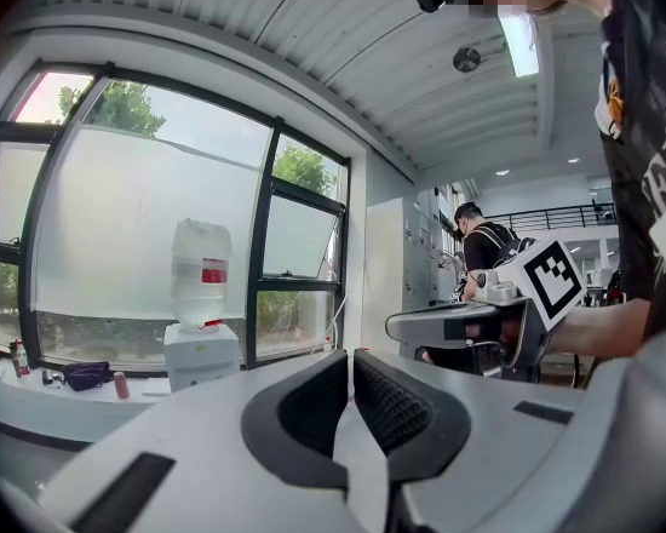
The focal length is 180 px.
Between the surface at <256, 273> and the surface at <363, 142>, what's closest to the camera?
Pretty sure it's the surface at <256, 273>.
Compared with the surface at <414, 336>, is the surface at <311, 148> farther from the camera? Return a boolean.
true
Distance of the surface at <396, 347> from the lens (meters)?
1.44 metres or so.
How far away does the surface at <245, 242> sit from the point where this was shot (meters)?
That's 1.40 metres.
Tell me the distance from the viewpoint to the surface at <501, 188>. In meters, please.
That's 4.05 metres.
